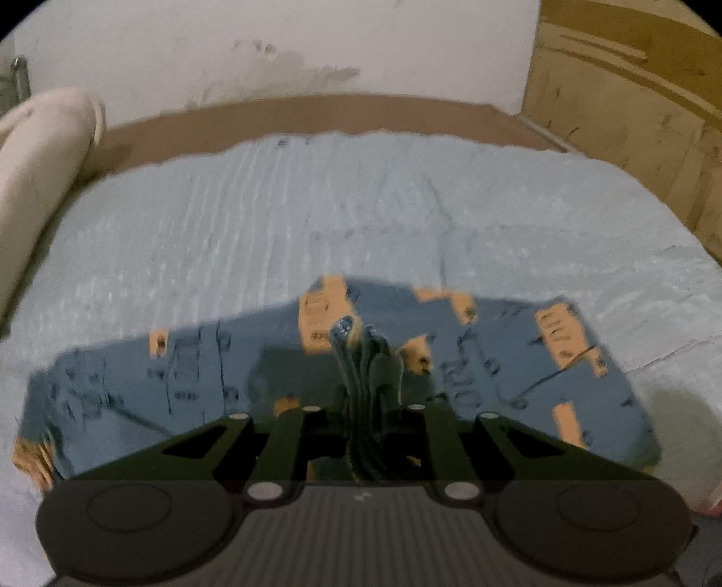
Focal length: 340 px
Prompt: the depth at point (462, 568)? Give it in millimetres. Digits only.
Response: 39

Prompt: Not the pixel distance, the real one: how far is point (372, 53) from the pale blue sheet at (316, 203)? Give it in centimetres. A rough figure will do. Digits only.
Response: 105

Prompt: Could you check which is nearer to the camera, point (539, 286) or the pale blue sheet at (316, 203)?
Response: point (539, 286)

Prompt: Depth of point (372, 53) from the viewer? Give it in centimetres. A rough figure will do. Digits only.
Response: 98

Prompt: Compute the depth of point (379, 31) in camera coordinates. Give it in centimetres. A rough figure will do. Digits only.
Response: 91

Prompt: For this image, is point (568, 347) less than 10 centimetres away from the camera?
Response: Nope

